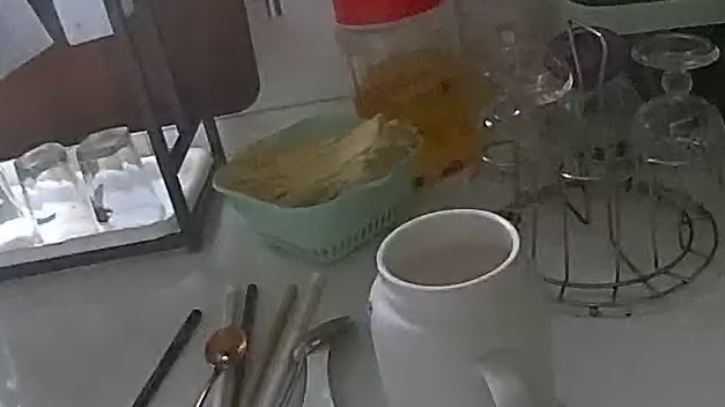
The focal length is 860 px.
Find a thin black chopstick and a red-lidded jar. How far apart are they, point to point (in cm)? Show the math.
Thin black chopstick: pixel (190, 325), depth ≈ 61.7 cm
Red-lidded jar: pixel (394, 22), depth ≈ 66.1 cm
Gap in the image plane ≈ 28.5 cm
Depth gap = 66.1 − 61.7 = 4.4 cm
Total distance = √(gap in the image plane² + depth gap²) = √(28.5² + 4.4²) = 28.8 cm
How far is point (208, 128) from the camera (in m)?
0.821
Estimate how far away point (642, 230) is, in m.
0.592
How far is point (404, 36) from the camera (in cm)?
66.9
